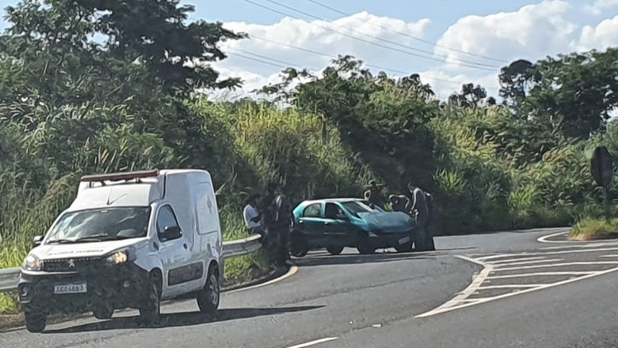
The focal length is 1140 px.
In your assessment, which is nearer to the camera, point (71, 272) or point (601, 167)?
point (71, 272)

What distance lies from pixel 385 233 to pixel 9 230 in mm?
10370

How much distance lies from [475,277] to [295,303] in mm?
4756

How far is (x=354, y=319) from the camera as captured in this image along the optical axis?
47.5 ft

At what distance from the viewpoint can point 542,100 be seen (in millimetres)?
68816

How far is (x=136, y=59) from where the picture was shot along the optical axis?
123ft

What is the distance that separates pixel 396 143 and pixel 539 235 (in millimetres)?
11668

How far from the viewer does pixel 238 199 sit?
35394 millimetres

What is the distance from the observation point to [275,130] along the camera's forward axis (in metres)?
42.8

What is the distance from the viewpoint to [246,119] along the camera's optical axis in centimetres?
4298

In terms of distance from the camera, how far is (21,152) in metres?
28.9

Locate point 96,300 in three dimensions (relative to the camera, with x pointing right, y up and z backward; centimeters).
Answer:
(-279, -165, -1493)

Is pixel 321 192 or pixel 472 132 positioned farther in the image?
pixel 472 132

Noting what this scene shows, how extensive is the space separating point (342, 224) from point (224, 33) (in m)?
11.8

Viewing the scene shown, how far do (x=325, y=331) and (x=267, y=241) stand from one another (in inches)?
466

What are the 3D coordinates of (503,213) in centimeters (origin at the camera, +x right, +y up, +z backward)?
(842, -172, -4990)

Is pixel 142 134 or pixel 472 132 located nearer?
pixel 142 134

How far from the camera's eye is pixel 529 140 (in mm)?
59285

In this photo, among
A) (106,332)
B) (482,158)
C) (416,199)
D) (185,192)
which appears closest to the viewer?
(106,332)

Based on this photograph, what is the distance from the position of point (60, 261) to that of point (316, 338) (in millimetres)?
4158

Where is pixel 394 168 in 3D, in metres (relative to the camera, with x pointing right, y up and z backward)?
(3.56, 0.24, -47.89)

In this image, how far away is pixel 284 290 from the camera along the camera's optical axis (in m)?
19.6

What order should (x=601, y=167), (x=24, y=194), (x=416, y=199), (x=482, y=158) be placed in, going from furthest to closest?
(x=482, y=158)
(x=601, y=167)
(x=416, y=199)
(x=24, y=194)
